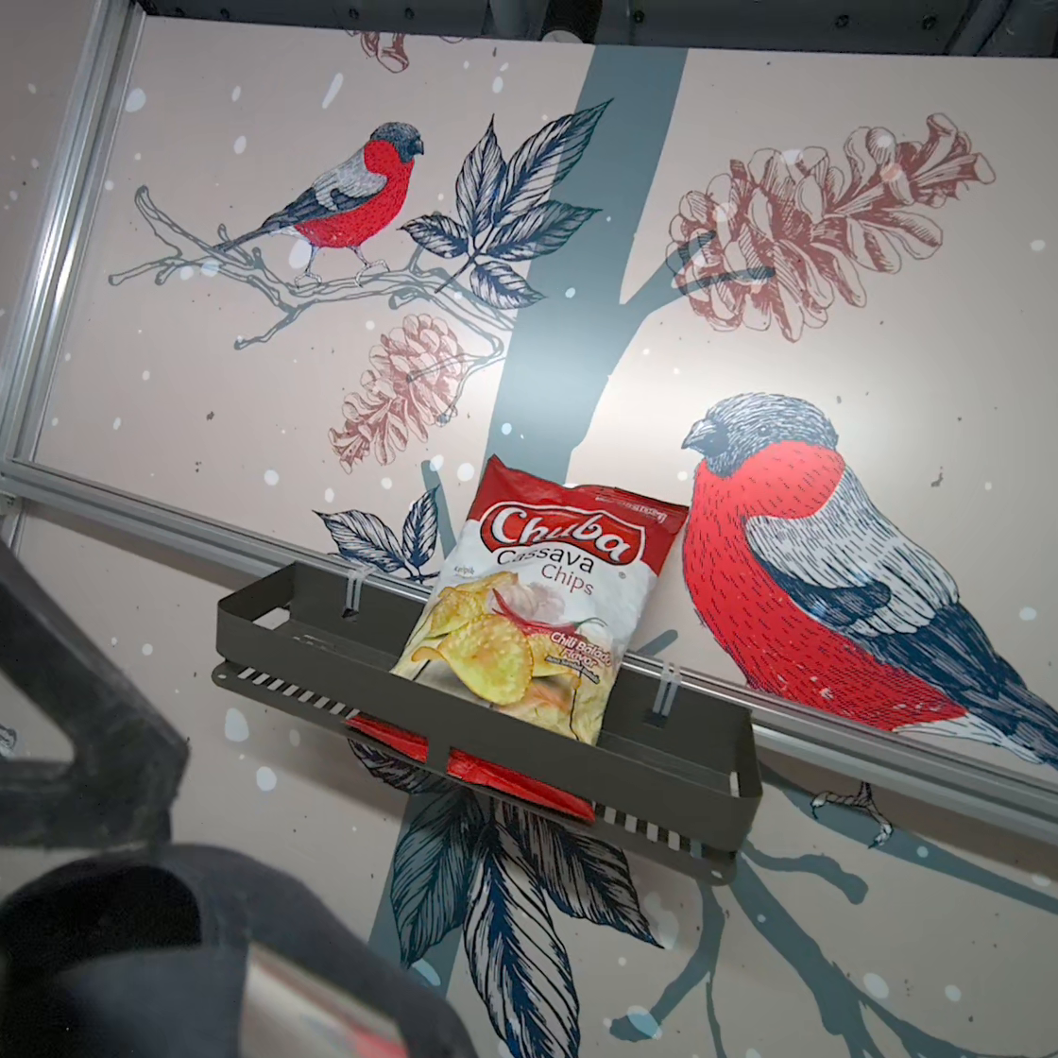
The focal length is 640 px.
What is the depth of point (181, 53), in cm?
72.3
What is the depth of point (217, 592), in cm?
68.6
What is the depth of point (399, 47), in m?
0.657
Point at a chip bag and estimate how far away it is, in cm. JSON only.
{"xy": [546, 580], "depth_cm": 49.1}
